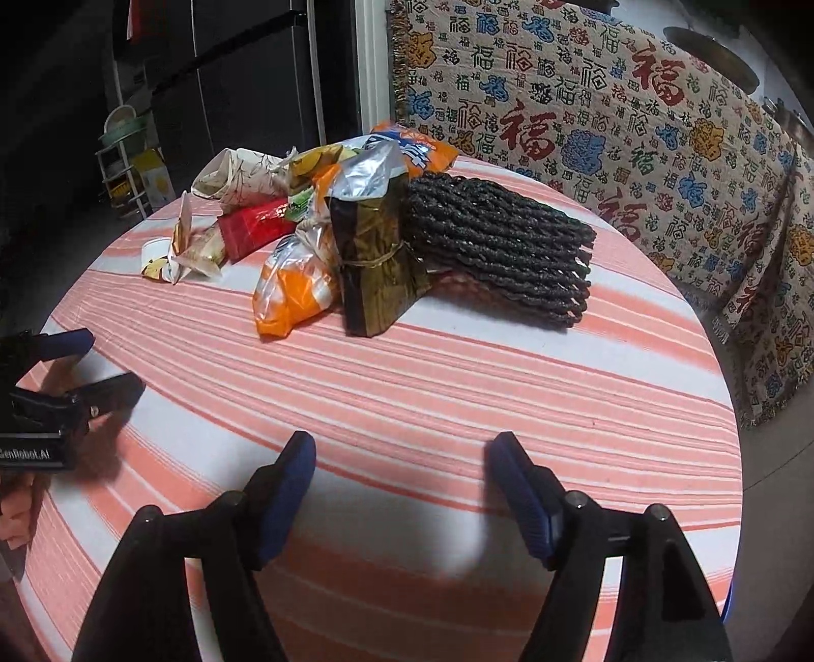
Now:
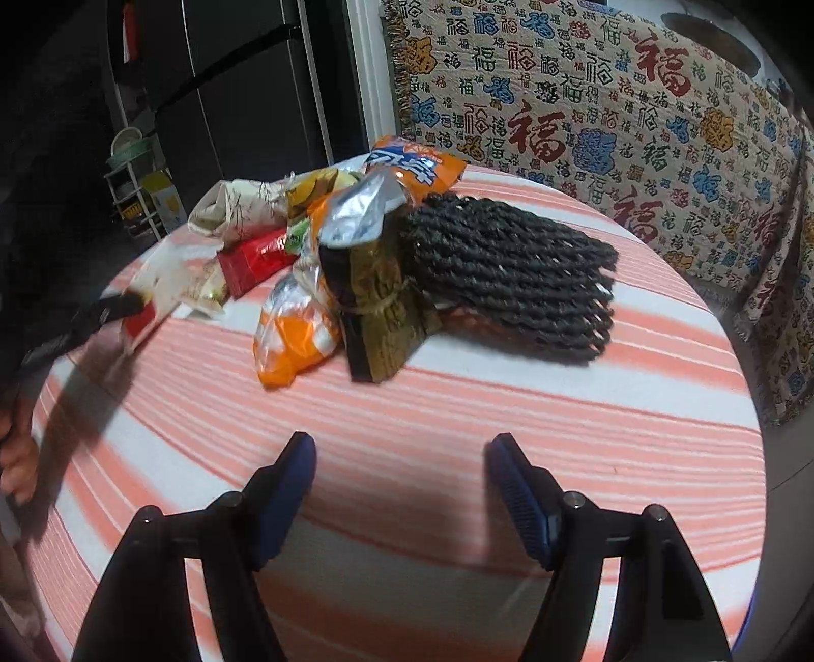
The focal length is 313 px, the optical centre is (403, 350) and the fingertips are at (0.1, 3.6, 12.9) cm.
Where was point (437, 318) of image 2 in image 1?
[427, 281]
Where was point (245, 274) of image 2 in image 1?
[244, 239]
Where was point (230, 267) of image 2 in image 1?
[229, 231]
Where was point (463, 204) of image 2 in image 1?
[455, 183]
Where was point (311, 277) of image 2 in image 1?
[313, 236]
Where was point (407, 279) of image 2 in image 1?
[403, 242]
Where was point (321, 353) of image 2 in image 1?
[319, 306]
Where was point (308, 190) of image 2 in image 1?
[313, 161]
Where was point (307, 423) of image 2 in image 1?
[303, 371]
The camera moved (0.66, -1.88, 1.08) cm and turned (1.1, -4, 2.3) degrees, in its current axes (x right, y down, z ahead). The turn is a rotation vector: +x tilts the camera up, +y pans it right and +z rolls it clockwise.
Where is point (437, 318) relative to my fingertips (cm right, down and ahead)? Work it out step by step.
In image 1: (427, 281)
Lens distortion: small
Corrected for the turn = (427, 281) rotated by (-1.1, 4, -2.3) degrees = (446, 285)
Shift in y = 285 - 318 = -33 px
Pixels from centre = 285 - 350 = -65 px
Depth = (focal length · move down - pixels from centre · move ahead) / shift = (313 · (-1.88) - (-65) · 1.08) / (-33) = (-588.44 - (-70.2)) / (-33) = -518.24 / (-33) = 15.7 cm
Right of the camera = (x - centre x) · depth / focal length = (437 - 403) · 15.7 / 313 = 1.7 cm
Down from the camera = (y - centre y) · depth / focal length = (318 - 350) · 15.7 / 313 = -1.6 cm
From the fingertips = (right, down, depth) - fingertips = (1.7, -1.6, 15.7) - (0.1, 3.6, 12.9) = (1.6, -5.2, 2.8) cm
Between the fingers? no
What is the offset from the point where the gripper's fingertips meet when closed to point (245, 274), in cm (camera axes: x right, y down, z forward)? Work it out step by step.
In image 1: (244, 239)
Lens distortion: too large to triangulate
Depth by eye ≈ 19.3 cm
Right of the camera ≈ -10.9 cm
Down from the camera ≈ -5.3 cm
From the fingertips = (right, down, depth) - fingertips = (-10.9, -5.3, 19.3) - (0.1, 3.6, 12.9) = (-11.0, -8.9, 6.4) cm
Between the fingers? no
